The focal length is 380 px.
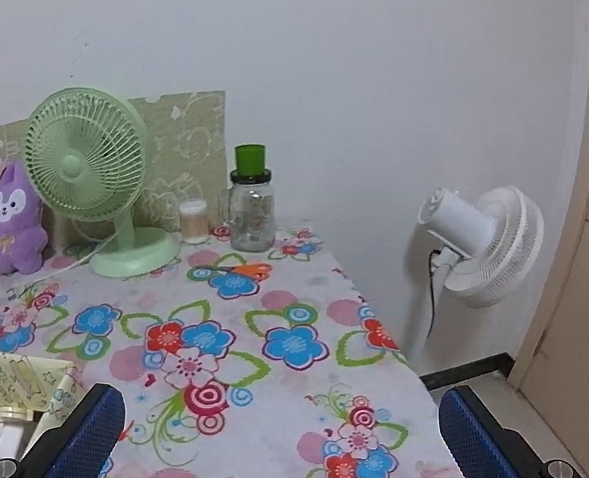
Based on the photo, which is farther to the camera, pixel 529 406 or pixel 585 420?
pixel 529 406

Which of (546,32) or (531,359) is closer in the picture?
(546,32)

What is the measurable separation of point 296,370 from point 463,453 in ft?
1.142

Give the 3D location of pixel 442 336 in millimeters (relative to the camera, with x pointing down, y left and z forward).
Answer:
(308, -483, 1140)

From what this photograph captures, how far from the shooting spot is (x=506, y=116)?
858mm

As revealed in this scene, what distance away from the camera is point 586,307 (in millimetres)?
936

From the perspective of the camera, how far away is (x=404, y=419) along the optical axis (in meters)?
0.348

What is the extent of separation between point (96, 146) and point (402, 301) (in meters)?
0.852

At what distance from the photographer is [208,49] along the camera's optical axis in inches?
25.55

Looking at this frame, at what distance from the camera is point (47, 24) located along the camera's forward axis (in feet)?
1.741

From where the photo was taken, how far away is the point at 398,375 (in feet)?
1.340

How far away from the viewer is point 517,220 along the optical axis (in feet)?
2.240

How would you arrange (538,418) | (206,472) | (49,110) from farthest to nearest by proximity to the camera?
(538,418) > (49,110) > (206,472)

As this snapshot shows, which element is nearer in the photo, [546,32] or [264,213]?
[264,213]

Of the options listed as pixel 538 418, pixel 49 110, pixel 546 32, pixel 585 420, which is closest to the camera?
pixel 49 110

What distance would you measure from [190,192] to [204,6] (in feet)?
1.249

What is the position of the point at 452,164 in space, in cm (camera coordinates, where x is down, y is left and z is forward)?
(-19.2, -39.1, 88.0)

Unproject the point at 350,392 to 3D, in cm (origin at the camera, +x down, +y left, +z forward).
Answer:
(16.5, -6.2, 38.5)

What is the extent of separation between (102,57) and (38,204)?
0.308 meters

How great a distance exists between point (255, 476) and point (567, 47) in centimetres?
127.1

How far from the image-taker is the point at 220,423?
13.42 inches

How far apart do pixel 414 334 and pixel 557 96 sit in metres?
0.862

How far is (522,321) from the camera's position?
3.984ft
